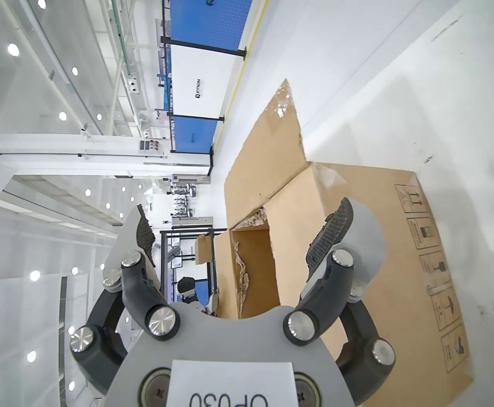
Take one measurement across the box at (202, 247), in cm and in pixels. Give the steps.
Physical size ≈ 22.4 cm
Endpoints: (202, 234), (203, 263)
Size in the image = sqrt((203 - 202)^2 + (263 - 234)^2) = 29 px
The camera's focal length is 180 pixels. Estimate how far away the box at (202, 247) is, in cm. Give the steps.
Depth = focal length * physical size / size in the image = 180 * 22.4 / 29 = 139.0 cm
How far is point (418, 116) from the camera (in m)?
0.194
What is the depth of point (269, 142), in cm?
23.9
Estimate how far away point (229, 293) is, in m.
0.420
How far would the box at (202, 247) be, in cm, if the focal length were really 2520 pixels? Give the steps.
Depth = focal length * physical size / size in the image = 2520 * 22.4 / 29 = 1946.5 cm
